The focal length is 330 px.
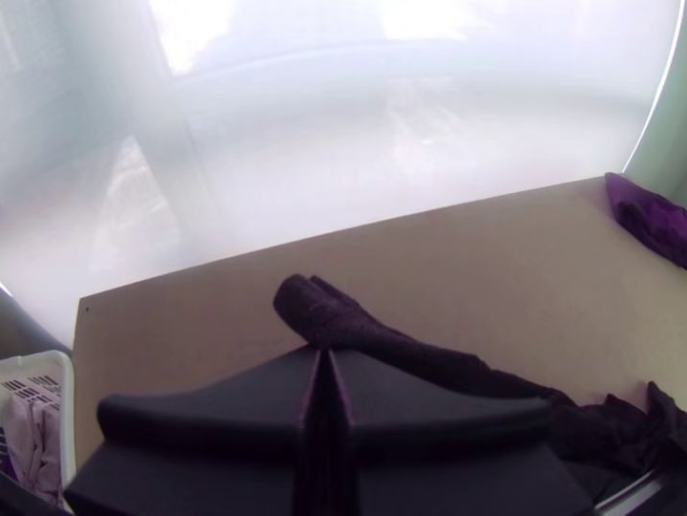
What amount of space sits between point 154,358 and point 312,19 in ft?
1.582

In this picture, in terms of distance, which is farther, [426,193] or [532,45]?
[426,193]

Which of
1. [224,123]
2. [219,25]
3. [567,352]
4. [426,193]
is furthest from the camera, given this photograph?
[426,193]

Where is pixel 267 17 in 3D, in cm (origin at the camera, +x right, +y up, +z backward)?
(-8.8, 29.9, -32.1)

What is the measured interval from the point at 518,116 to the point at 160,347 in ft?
2.388

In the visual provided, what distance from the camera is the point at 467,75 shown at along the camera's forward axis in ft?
1.491

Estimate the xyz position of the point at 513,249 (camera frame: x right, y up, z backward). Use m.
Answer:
(0.258, 0.013, -0.451)

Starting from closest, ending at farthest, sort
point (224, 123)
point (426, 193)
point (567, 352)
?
point (567, 352) < point (224, 123) < point (426, 193)

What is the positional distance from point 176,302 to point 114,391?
0.154 m

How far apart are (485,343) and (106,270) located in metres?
0.681

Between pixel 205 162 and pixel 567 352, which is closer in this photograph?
pixel 567 352

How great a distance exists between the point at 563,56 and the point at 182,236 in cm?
81.6

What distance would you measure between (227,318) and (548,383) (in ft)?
1.361

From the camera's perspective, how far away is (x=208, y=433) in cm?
3.7

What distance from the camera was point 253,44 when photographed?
0.344 metres

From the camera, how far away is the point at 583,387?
0.318 metres

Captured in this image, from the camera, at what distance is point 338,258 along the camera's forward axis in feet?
1.471

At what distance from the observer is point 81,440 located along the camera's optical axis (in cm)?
27.9

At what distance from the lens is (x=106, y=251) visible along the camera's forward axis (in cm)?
50.8

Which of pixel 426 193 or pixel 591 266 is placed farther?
pixel 426 193

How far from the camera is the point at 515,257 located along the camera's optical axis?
0.442m

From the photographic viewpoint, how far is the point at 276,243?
2.065ft

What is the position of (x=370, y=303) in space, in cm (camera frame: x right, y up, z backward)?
(3.4, -5.6, -40.5)
